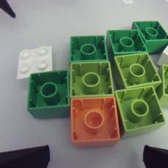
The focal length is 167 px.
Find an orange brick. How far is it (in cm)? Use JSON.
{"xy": [93, 120], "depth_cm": 11.8}
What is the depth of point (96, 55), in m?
0.14
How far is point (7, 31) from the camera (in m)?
0.17
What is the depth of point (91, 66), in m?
0.13
